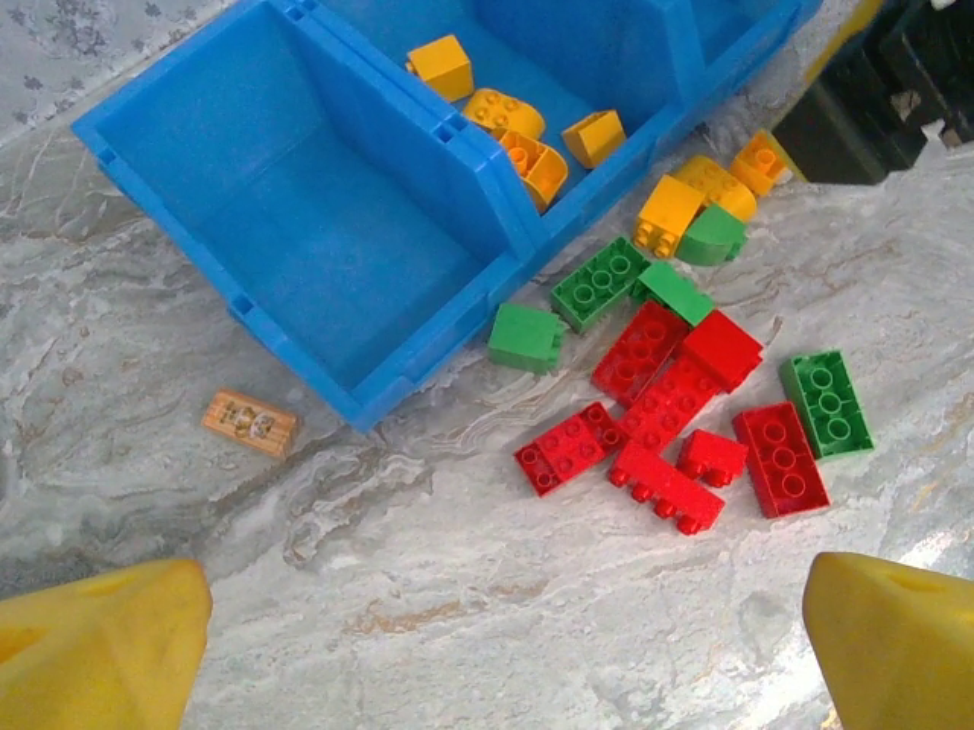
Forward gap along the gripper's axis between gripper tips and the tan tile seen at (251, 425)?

around 26.2 cm

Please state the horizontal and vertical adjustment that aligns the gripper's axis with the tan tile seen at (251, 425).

left by 16.2 cm and down by 13.0 cm

